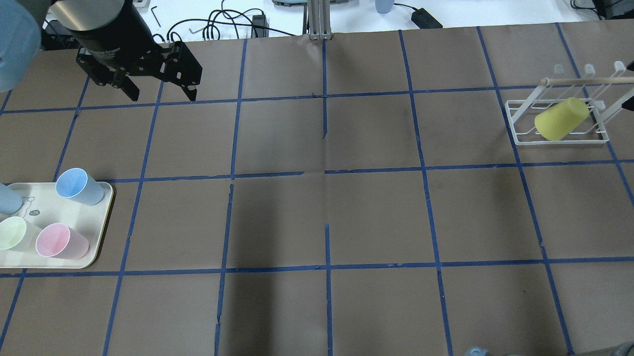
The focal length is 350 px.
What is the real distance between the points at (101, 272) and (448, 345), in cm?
78.6
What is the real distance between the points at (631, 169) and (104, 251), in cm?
128.6
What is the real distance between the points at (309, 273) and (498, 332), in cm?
41.1
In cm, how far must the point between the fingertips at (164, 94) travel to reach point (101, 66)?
8.7
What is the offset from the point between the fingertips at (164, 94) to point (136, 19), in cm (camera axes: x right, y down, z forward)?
3.0, -5.2, -14.1
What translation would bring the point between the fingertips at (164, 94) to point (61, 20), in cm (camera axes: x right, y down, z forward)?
-2.3, -3.1, -18.5
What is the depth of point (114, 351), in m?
0.740
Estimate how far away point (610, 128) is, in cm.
89.0
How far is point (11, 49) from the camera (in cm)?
24.0
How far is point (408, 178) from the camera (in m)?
0.863
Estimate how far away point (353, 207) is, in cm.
83.9
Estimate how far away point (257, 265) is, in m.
0.797
